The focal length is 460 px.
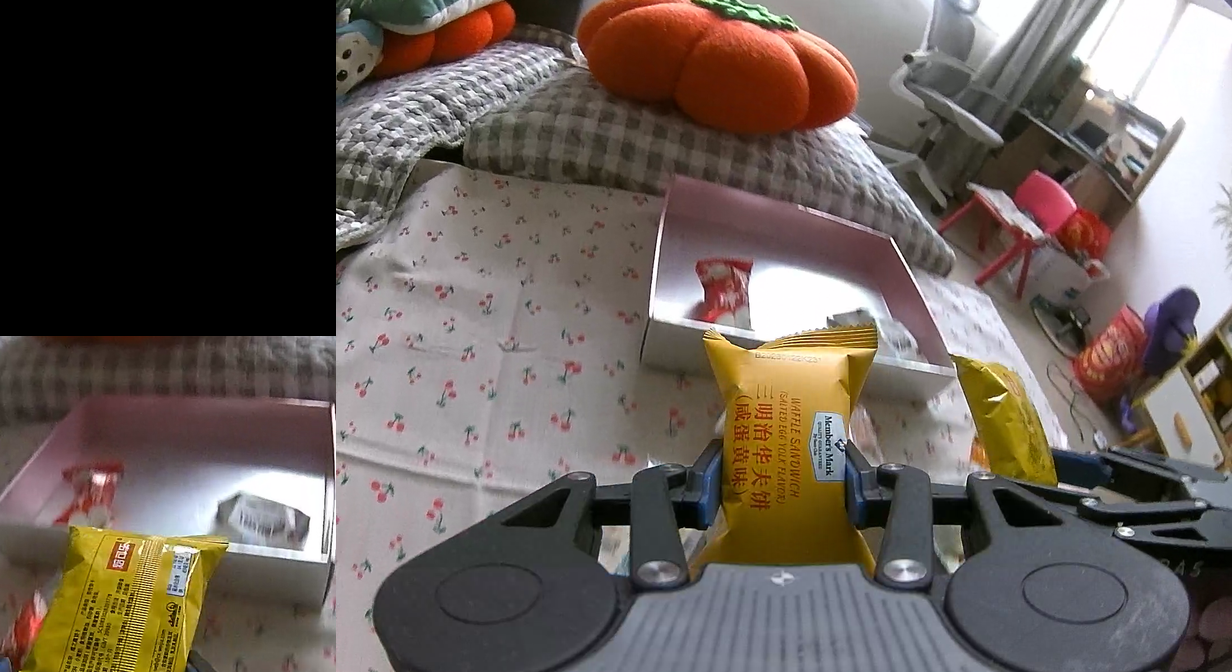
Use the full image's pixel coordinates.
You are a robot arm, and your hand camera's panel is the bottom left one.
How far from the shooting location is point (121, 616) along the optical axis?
132 mm

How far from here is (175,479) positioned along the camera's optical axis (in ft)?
1.367

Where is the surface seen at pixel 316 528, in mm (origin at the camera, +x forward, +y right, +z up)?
(345, 115, -17)

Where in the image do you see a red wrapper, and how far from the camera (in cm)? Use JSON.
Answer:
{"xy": [93, 489], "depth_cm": 36.5}

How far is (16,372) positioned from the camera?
0.537 m

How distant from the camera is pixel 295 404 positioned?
41.0 cm

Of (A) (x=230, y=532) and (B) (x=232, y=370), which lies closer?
(A) (x=230, y=532)

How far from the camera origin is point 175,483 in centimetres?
41.0

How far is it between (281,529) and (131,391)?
27.1 centimetres

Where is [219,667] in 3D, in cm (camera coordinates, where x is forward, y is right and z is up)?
(26.4, 3.3, -9.7)

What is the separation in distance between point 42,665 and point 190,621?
4.5cm

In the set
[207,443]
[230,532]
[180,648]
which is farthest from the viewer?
[207,443]

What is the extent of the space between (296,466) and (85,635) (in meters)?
0.321

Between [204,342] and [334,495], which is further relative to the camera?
[204,342]

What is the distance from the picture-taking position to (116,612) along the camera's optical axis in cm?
13.3

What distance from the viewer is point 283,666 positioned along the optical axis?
10.20 inches

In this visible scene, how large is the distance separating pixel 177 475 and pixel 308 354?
0.650 ft

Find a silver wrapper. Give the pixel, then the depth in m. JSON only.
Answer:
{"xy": [263, 517], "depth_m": 0.311}

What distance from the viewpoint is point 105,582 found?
0.454 feet

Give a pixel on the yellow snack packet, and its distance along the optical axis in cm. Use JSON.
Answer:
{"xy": [124, 619], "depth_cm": 13.1}
